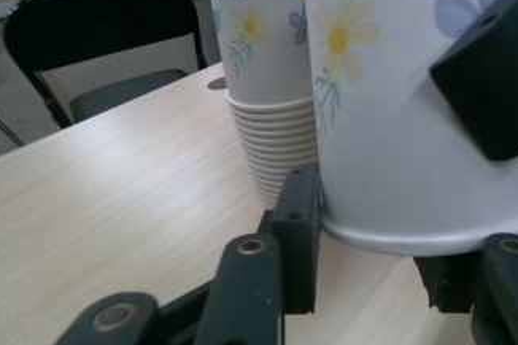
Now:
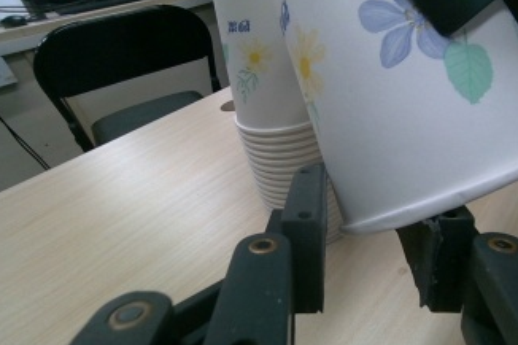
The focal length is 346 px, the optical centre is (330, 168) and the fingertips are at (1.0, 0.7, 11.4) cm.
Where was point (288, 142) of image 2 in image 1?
[283, 119]
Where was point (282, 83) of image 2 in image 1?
[280, 55]
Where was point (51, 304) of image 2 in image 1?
[27, 288]
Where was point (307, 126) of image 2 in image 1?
[306, 103]
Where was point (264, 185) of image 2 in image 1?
[256, 165]
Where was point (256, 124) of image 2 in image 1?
[249, 100]
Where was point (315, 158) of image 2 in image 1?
[312, 138]
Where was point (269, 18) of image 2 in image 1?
out of view
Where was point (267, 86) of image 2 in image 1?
[263, 58]
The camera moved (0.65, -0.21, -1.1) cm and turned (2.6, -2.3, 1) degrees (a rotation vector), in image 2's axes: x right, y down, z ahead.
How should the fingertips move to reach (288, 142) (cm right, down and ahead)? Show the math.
Same point in image 1: (283, 119)
Lens distortion: small
With the camera's turn undone = (283, 119) rotated by (-2.6, 2.3, -1) degrees = (297, 136)
Shift in x = 297 - 288 = 9 px, too small to triangulate
Estimated depth ≈ 21.2 cm
Right of the camera = (x - centre x) · depth / focal length = (288 - 330) · 21.2 / 346 = -2.6 cm
Down from the camera = (y - centre y) · depth / focal length = (142 - 168) · 21.2 / 346 = -1.6 cm
From the fingertips = (right, down, depth) - fingertips = (-2.6, -1.6, 21.2) - (1.0, 0.7, 11.4) = (-3.6, -2.3, 9.8) cm
Between the fingers? no
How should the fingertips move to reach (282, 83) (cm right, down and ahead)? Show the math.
Same point in image 1: (280, 55)
Lens distortion: small, but the shift is too small to rely on once the turn is undone
Estimated depth ≈ 19.3 cm
Right of the camera = (x - centre x) · depth / focal length = (282 - 330) · 19.3 / 346 = -2.7 cm
Down from the camera = (y - centre y) · depth / focal length = (83 - 168) · 19.3 / 346 = -4.7 cm
From the fingertips = (right, down, depth) - fingertips = (-2.7, -4.7, 19.3) - (1.0, 0.7, 11.4) = (-3.7, -5.4, 7.9) cm
Between the fingers? no
